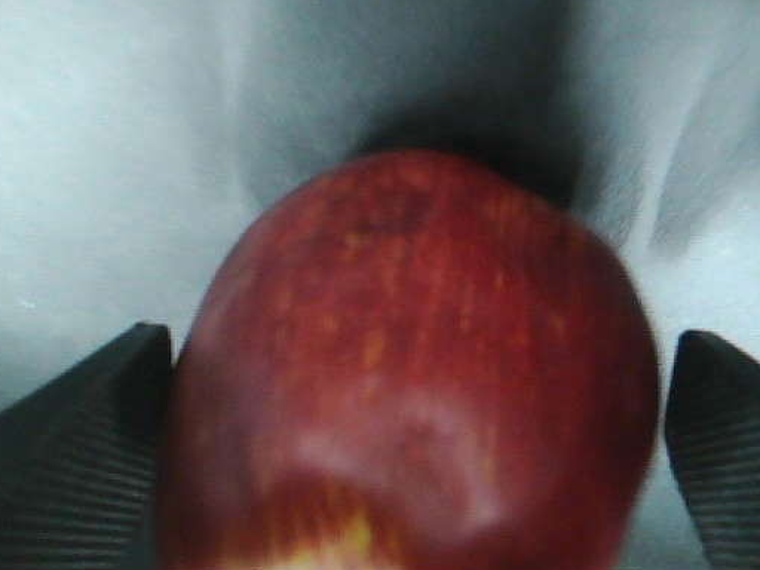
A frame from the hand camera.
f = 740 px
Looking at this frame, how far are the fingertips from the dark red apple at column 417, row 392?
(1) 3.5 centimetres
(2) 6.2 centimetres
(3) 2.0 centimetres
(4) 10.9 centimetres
(1) 3.5 centimetres

